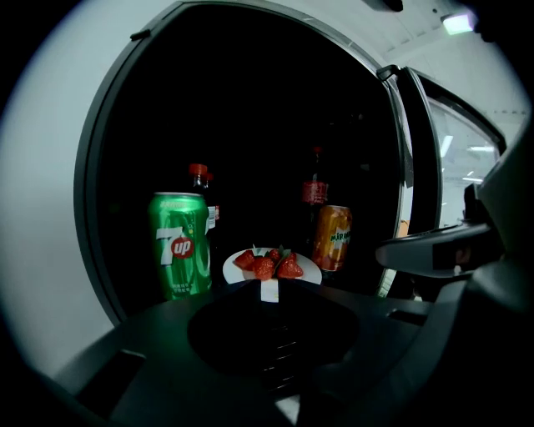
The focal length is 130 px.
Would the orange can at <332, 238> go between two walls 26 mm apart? no
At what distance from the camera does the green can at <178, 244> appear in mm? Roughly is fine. 93 mm
